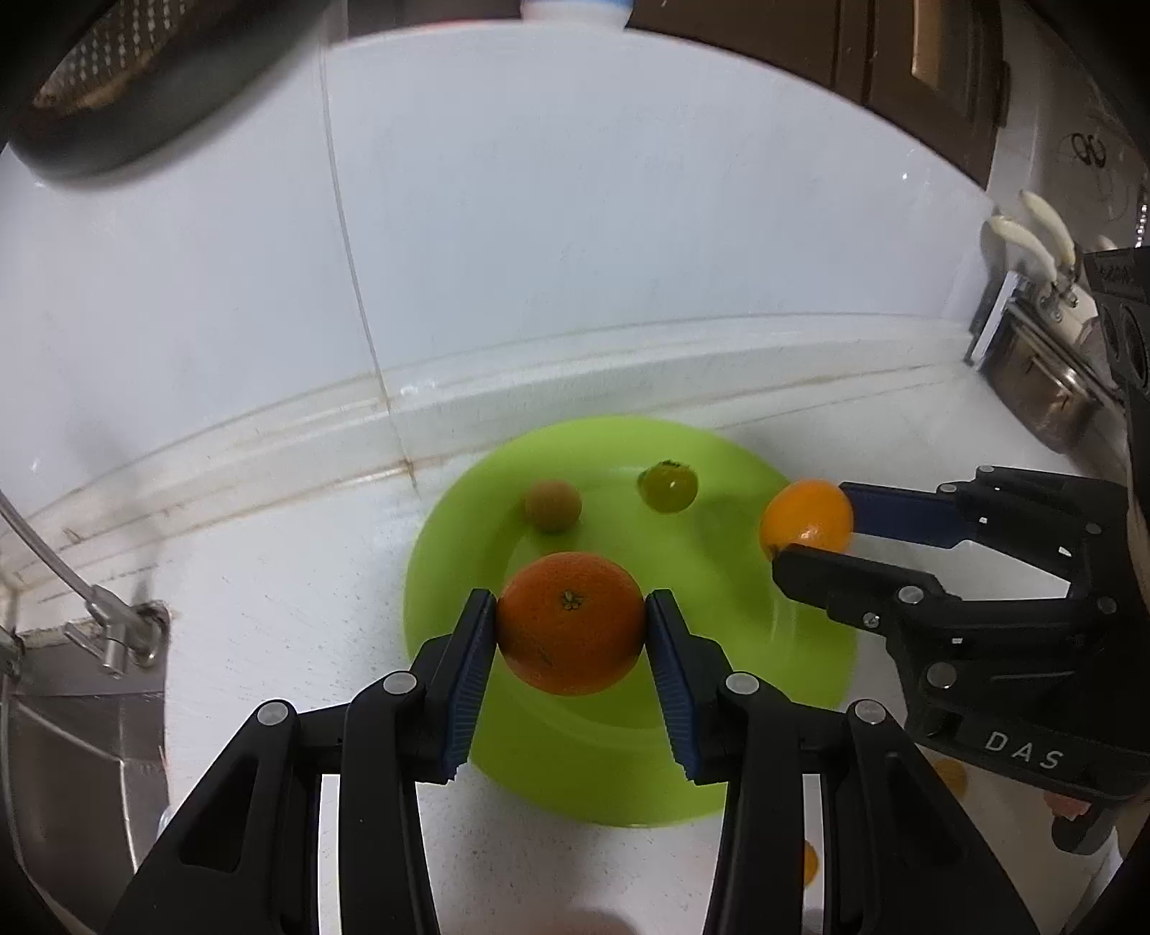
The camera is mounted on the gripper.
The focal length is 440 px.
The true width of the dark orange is 36 mm.
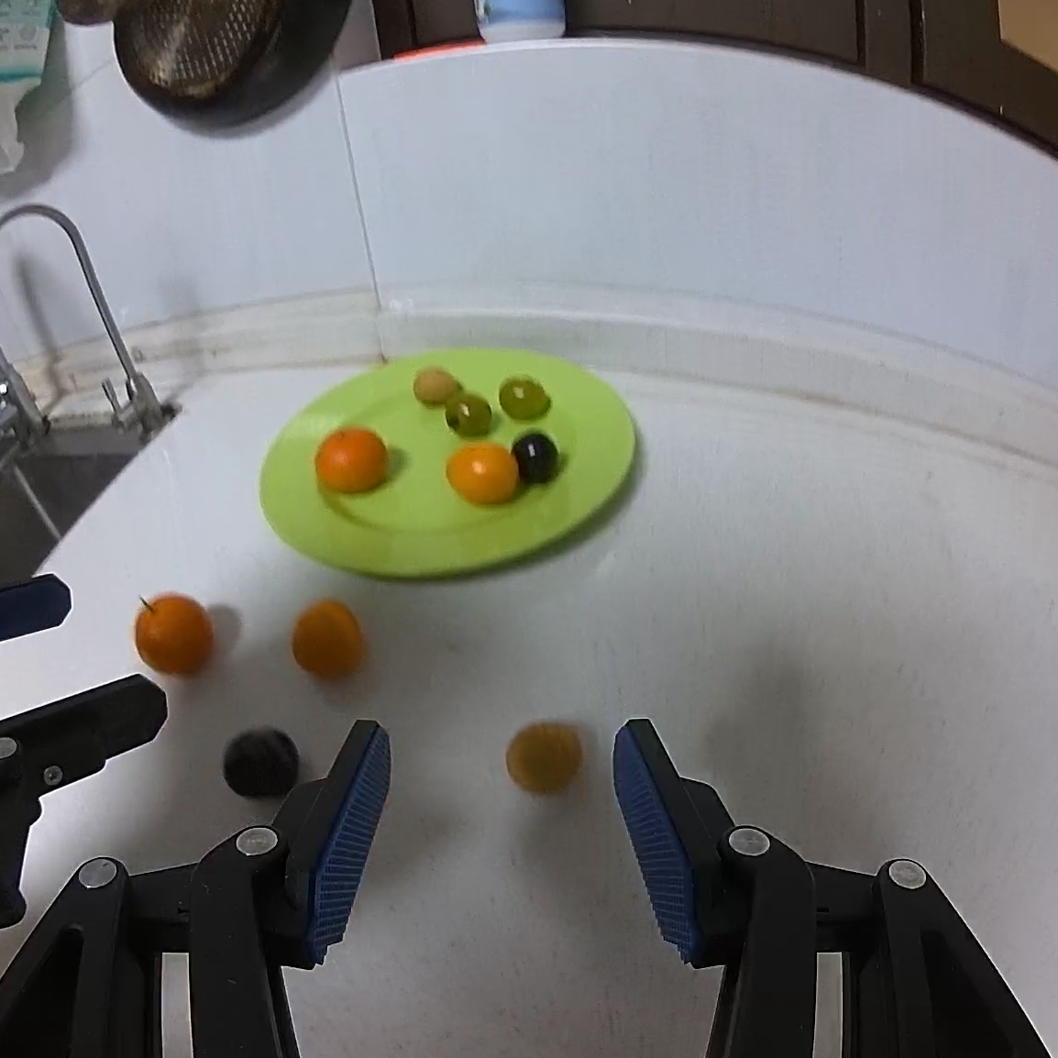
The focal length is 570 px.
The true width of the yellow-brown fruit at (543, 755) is 27 mm.
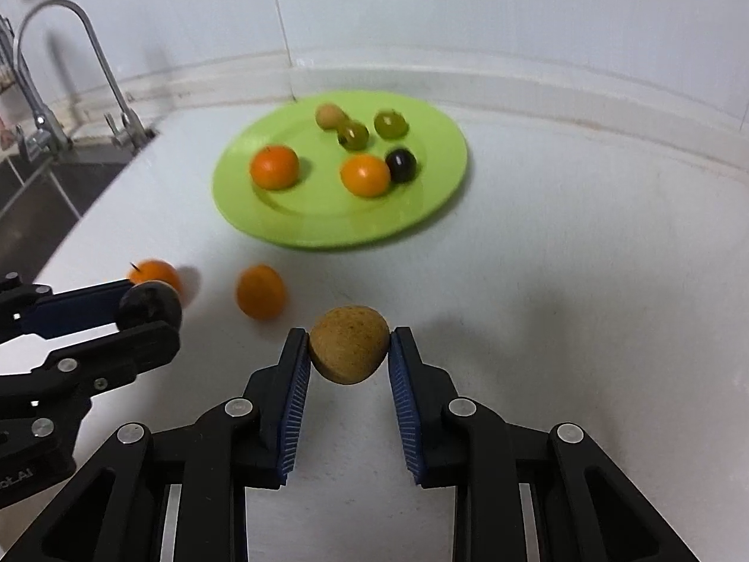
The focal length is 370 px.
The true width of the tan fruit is 24 mm.
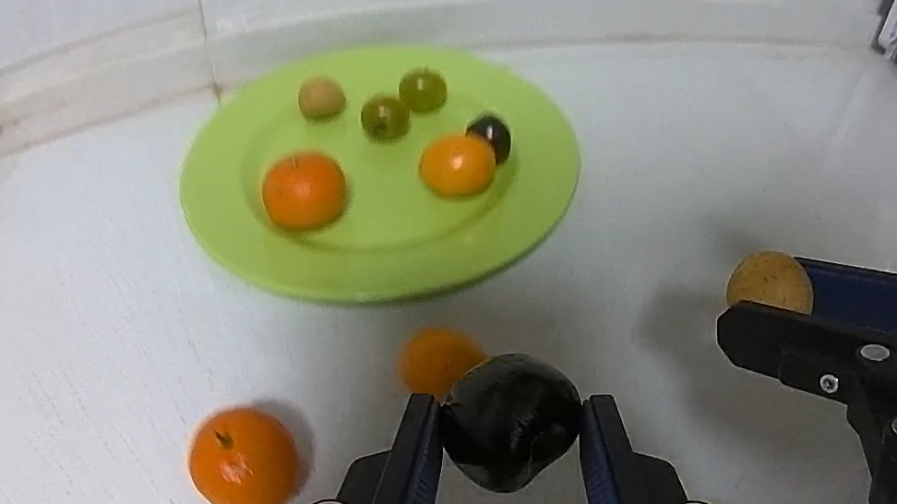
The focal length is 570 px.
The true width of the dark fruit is 30 mm.
